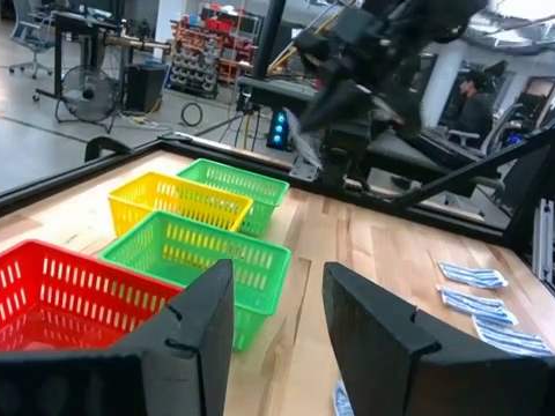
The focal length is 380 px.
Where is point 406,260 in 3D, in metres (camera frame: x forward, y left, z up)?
(0.585, -0.195, -0.080)

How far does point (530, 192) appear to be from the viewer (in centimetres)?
70.3

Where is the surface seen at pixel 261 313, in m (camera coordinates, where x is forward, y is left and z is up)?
(0.307, 0.013, -0.087)

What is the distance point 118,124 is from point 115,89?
1.024ft

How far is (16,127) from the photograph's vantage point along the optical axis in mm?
2688

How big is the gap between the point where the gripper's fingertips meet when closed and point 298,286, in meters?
0.351

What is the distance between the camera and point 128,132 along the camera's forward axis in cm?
311.5

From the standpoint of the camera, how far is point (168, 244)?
41.5 centimetres

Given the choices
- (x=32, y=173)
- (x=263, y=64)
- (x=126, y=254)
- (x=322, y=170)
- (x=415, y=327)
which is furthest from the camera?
(x=32, y=173)

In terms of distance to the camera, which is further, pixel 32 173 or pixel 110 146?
pixel 32 173

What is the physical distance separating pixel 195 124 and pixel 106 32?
109.1cm

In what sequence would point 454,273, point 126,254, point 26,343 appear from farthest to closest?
point 454,273 → point 126,254 → point 26,343

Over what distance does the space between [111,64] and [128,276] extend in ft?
12.532

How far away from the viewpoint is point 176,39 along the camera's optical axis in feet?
12.565

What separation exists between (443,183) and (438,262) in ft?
0.688

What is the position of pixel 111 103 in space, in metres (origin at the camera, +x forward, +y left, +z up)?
(3.233, 1.481, 0.934)

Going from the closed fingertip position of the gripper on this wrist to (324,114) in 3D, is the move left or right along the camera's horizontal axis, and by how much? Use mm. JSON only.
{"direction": "right", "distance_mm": 52}

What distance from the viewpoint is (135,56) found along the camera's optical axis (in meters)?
3.723

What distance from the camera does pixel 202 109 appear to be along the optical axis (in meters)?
3.953

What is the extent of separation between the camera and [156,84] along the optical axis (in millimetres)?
3519

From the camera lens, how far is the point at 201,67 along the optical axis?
153.91 inches

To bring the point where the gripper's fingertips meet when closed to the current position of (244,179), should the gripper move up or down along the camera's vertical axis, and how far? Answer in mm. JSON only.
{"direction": "up", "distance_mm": 66}

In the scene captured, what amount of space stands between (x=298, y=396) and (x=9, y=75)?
4914 mm

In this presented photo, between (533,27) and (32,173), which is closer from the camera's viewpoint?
(32,173)

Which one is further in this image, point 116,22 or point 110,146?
point 116,22

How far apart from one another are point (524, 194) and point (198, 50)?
3.754 m

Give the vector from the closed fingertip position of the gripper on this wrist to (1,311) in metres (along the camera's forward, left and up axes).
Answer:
(0.165, 0.218, -0.061)
